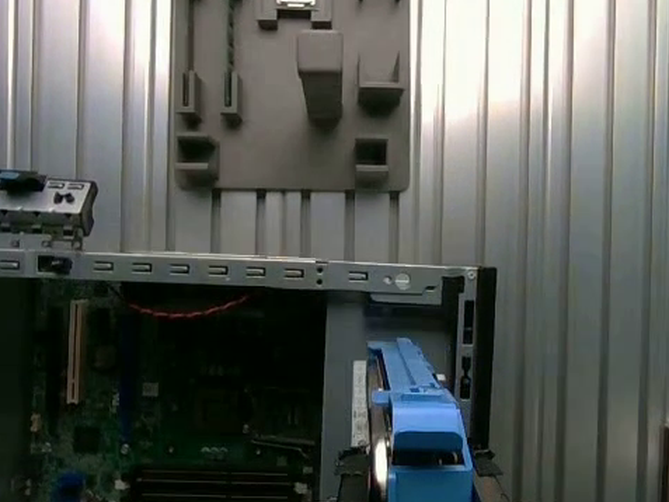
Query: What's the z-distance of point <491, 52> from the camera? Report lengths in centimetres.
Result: 50.3cm
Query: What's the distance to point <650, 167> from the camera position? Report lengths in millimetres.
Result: 496mm
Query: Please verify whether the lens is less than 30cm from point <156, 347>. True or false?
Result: False
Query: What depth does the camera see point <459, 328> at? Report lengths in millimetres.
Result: 328mm
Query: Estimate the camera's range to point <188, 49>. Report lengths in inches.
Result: 19.3in
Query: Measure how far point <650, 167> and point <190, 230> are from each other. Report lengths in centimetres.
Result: 42.4cm
